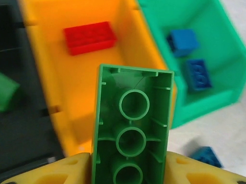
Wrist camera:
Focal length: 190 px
### So how far is the green bin at [227, 72] from the black bin at [1, 139]?
About 298 millimeters.

### Give me the depth of the black bin at [1, 139].
About 216 millimeters.

### i need the depth for the green bin at [227, 72]
About 257 millimeters.

### Which of the spot at [77, 160] and the spot at [241, 34] is the camera farther from?
The spot at [241, 34].

### Work out how far the spot at [164, 113] is from the camera's viewpoint.
About 82 millimeters.

### What is the direct line distance between the spot at [118, 97] and the spot at [26, 162]?
About 192 millimeters.

